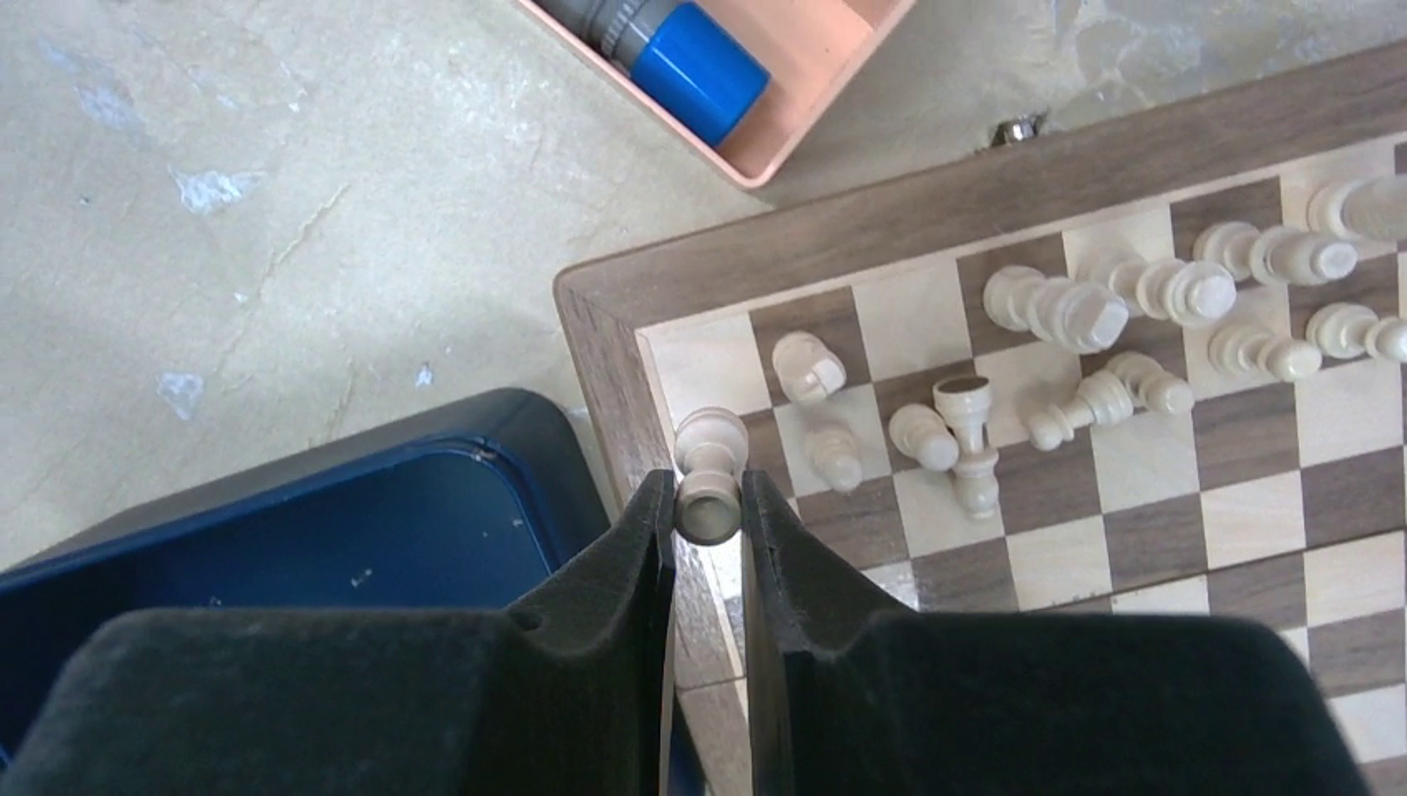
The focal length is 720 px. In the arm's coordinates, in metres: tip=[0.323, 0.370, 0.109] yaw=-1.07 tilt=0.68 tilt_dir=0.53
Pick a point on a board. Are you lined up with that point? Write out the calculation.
Board: at (1223, 509)
Where the gripper would land, going straight down: (718, 410)
Offset right in the image: about 0.158 m
Offset up in the image: about -0.033 m
Image right, in the arm's axes = (cos(yaw), sin(yaw)) = (cos(-1.07), sin(-1.07)) = (0.480, -0.877)
Image up, in the arm's axes = (-sin(yaw), cos(yaw)) = (0.877, 0.480)
Move = offset right * image right + offset up * image up = 0.158 * (0.480, -0.877) + (-0.033) * (0.877, 0.480) = (0.047, -0.154) m
Goal = tip + move = (0.323, 0.370) + (0.047, -0.154) = (0.370, 0.216) m
Distance to move = sqrt(0.047^2 + (-0.154)^2) = 0.161 m
Lined up (within 0.02 m)? 0.161 >= 0.02, so no
